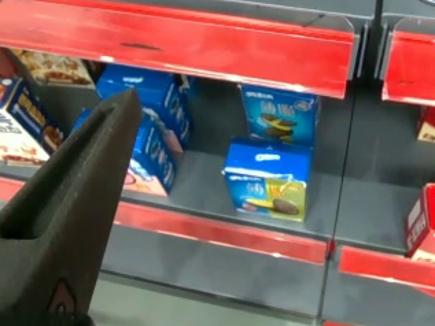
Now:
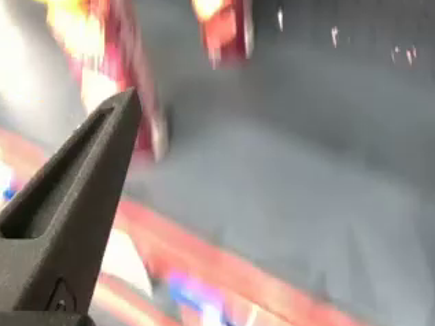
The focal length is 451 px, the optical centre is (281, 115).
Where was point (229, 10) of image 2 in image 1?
out of view
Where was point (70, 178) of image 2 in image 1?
on the gripper
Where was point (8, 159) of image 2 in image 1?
out of view
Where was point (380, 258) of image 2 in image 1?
out of view
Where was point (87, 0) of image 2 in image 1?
out of view
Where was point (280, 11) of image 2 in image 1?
out of view
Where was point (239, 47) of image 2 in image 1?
out of view
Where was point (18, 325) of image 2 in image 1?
on the gripper
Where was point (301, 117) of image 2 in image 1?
out of view
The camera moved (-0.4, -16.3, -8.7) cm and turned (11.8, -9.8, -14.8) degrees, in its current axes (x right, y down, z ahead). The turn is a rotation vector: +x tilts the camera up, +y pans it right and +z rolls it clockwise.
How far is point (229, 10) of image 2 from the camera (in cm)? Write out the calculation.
Match in image 1: out of view, so can't triangulate
Depth ≈ 49.8 cm
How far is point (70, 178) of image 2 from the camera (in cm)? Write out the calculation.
Match in image 1: it moves with the camera, so can't triangulate
Depth ≈ 9.2 cm
